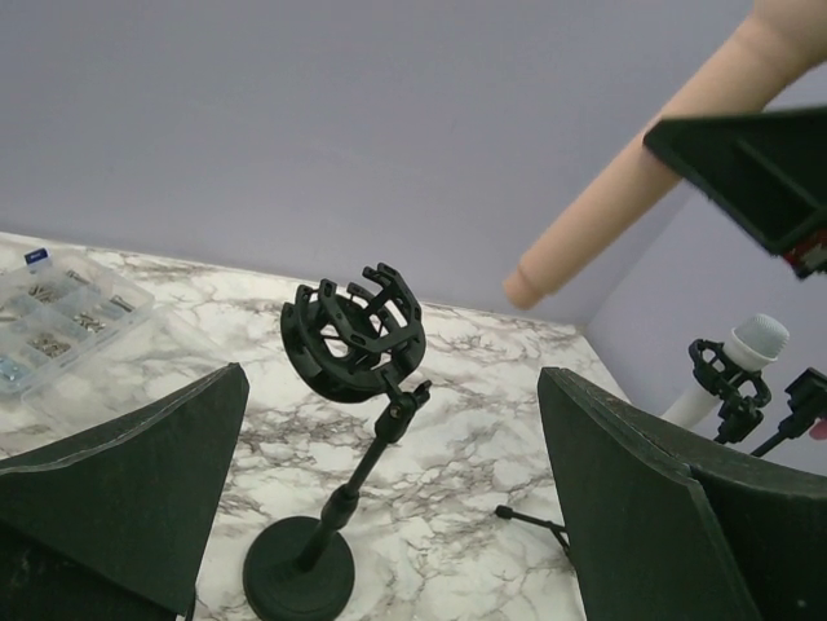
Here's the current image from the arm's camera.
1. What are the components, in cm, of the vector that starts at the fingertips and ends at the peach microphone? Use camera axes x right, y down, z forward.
[15.9, -13.4, 6.2]
